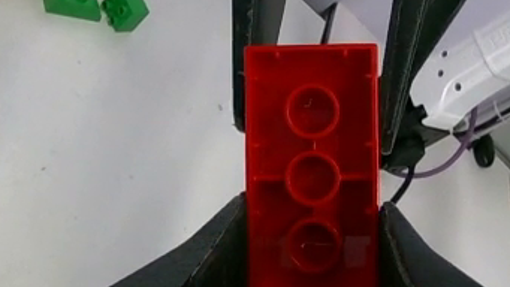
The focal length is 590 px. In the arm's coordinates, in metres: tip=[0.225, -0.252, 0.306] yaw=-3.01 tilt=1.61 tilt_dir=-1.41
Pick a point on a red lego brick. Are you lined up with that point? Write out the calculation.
Red lego brick: at (311, 172)
Where the gripper would land if lowered vertically: (314, 209)
Offset right in the image ≈ -0.011 m
Offset up in the image ≈ -0.001 m
Image right, in the arm's axes = (cos(yaw), sin(yaw)) = (cos(-3.01), sin(-3.01)) = (-0.991, -0.131)
Image up, in the arm's axes = (-sin(yaw), cos(yaw)) = (0.131, -0.991)
Move = offset right * image right + offset up * image up = -0.011 * (-0.991, -0.131) + (-0.001) * (0.131, -0.991) = (0.011, 0.002) m
New position = tip + move = (0.225, -0.252) + (0.011, 0.002) = (0.236, -0.250) m
Distance to move = sqrt(0.011^2 + 0.002^2) = 0.011 m
Lined up (within 0.02 m)? 0.011 < 0.02, so yes
